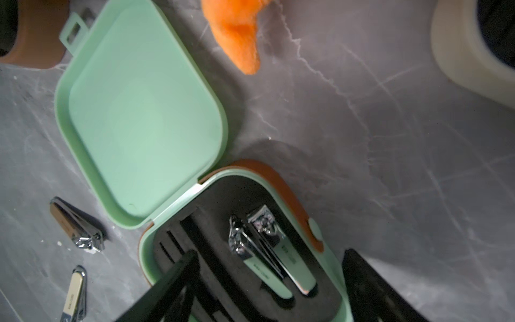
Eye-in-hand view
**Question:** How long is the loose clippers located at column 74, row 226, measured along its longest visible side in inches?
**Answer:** 2.3 inches

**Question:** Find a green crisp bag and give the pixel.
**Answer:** This photo doesn't show any green crisp bag.

